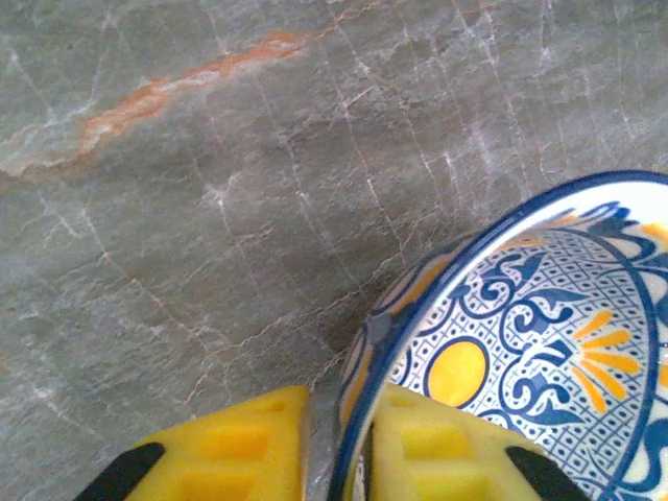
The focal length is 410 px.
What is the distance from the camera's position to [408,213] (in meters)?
0.120

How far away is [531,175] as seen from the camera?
136 millimetres

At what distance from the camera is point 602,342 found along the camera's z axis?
0.406ft

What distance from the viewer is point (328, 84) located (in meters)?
0.103

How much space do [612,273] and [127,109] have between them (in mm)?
129

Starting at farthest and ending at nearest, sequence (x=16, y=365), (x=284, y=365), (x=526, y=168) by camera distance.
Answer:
(x=526, y=168) > (x=284, y=365) > (x=16, y=365)

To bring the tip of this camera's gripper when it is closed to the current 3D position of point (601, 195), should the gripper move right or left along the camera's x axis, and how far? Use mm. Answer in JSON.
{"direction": "right", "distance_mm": 50}

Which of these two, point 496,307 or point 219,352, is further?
point 496,307

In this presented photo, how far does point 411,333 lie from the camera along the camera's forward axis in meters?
0.064

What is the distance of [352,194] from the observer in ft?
0.366

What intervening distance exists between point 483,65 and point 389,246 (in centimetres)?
6.0

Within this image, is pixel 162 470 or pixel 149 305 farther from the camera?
pixel 149 305

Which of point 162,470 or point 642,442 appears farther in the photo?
point 642,442

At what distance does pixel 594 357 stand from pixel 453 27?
0.352 ft

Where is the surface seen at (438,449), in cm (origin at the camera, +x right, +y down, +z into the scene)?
(1.9, 3.5, 7.1)

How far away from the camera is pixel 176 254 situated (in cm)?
9.7

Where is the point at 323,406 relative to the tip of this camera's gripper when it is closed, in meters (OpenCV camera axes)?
(-0.003, 0.011, 0.028)

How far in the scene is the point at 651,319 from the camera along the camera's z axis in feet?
0.368

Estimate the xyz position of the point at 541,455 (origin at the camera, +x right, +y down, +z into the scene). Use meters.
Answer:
(0.032, 0.031, 0.061)

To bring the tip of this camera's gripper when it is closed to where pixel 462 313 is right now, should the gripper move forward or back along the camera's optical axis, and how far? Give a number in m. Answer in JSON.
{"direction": "forward", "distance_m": 0.029}

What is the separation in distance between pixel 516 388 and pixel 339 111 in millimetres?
104

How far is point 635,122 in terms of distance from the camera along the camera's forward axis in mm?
151

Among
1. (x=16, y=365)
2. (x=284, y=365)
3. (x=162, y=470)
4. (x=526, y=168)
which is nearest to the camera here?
(x=162, y=470)

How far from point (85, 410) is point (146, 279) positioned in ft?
0.112

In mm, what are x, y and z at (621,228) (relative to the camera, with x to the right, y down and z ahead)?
(67, -5, 93)

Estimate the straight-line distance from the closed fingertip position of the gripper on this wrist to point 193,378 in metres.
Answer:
0.037
